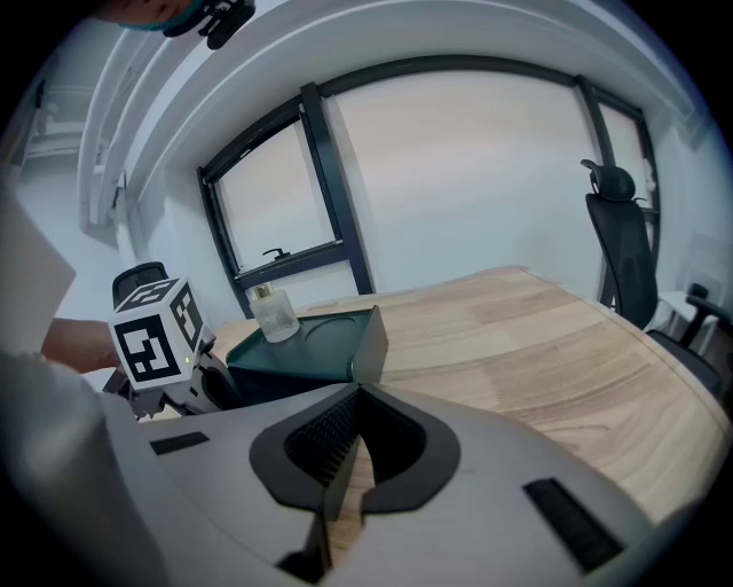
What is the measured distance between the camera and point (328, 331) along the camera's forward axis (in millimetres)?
260

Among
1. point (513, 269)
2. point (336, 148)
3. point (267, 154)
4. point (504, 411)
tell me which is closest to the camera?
point (504, 411)

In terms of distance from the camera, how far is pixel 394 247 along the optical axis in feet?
2.695

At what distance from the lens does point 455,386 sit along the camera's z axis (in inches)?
7.23

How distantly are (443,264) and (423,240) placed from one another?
0.521ft

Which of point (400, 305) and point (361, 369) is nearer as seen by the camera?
point (361, 369)

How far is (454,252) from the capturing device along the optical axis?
30.62 inches

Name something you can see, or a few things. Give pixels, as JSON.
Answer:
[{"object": "black office chair", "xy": [619, 248]}]

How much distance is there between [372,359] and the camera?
21.6 centimetres

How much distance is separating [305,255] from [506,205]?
1.044 metres

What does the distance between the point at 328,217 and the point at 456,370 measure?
0.832m

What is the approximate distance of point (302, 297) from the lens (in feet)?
3.251

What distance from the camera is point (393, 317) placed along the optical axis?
1.270ft

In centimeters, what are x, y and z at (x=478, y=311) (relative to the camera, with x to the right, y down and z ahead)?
(22.6, 3.2, 31.0)

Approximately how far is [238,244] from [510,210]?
155.3 cm

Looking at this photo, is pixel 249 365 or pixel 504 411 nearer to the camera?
pixel 504 411

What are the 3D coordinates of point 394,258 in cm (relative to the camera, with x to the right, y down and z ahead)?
(14.6, -18.2, 84.4)

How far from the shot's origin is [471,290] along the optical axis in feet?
1.298
